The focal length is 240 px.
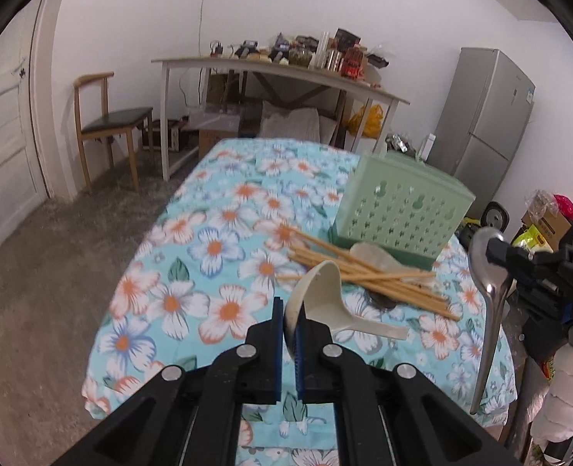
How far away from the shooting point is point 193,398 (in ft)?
0.188

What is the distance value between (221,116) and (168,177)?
485mm

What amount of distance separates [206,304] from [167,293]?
0.143 feet

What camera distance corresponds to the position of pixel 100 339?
6.42 inches

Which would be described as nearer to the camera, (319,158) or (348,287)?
(348,287)

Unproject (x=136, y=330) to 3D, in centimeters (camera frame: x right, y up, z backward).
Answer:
(-14.2, -9.0, -17.8)

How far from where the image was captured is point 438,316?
263 mm

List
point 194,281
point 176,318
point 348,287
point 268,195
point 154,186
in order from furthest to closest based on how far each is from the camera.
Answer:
1. point 154,186
2. point 268,195
3. point 348,287
4. point 194,281
5. point 176,318

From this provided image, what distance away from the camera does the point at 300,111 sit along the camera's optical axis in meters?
1.418

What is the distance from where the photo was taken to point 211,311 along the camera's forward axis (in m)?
0.212

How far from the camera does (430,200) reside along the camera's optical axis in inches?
10.63

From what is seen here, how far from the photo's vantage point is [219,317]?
0.209 m

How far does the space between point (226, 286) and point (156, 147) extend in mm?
1763

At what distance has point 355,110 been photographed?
5.877ft

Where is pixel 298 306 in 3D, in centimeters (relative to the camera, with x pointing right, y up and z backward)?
(0.5, -3.3, -10.5)

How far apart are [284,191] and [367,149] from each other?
5.060 ft

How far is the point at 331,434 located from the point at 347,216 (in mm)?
251

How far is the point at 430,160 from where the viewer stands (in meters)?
1.946

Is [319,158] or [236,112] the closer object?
[319,158]

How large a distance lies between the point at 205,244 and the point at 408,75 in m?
2.387

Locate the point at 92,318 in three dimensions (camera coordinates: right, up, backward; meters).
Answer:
(-0.666, -0.280, -0.570)

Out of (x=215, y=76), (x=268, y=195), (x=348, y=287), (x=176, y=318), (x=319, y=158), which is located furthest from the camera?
(x=215, y=76)

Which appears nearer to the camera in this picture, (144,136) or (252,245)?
(252,245)
